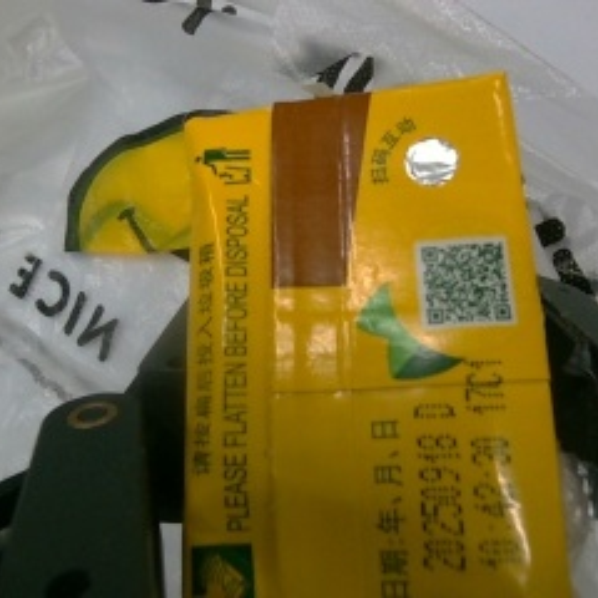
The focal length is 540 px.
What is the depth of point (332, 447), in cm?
6.7
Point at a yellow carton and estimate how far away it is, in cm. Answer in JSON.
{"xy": [374, 487], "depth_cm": 6.6}
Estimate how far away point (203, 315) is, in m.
0.074
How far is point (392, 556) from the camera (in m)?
0.064
